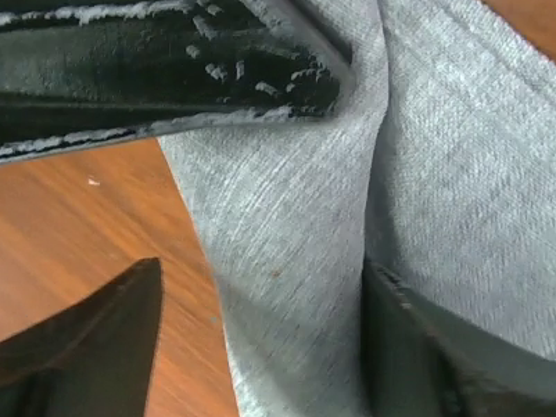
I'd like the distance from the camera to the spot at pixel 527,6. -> 110 mm
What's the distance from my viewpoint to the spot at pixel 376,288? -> 123 mm
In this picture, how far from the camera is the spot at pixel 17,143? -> 92 mm
